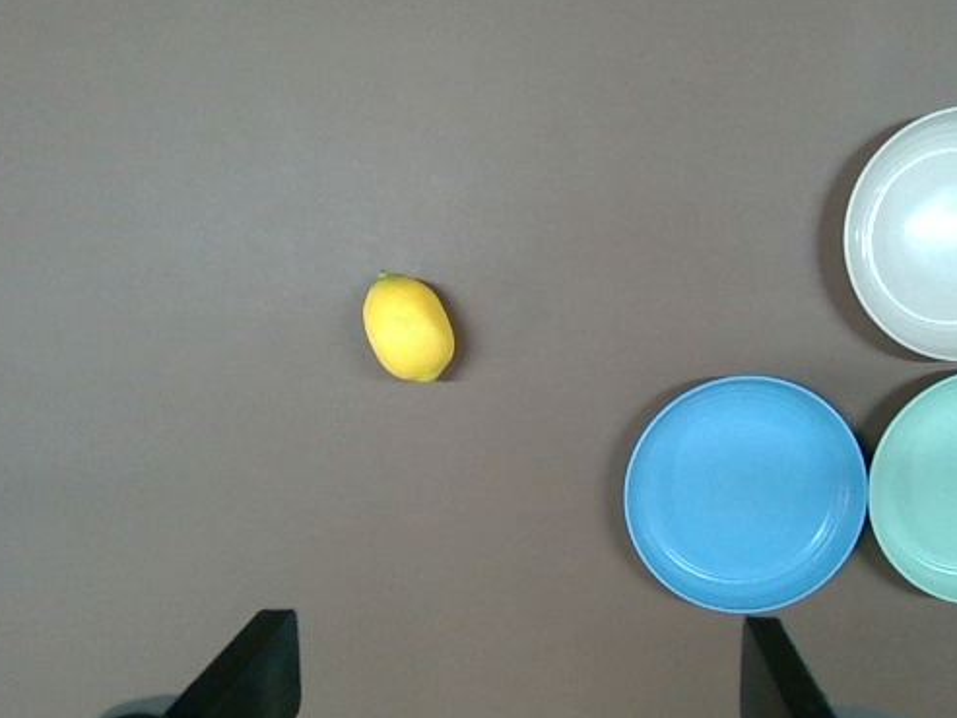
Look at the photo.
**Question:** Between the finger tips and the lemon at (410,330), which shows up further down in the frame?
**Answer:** the finger tips

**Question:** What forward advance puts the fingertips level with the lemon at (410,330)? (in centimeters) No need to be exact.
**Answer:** 39 centimeters

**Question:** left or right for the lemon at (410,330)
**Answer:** left

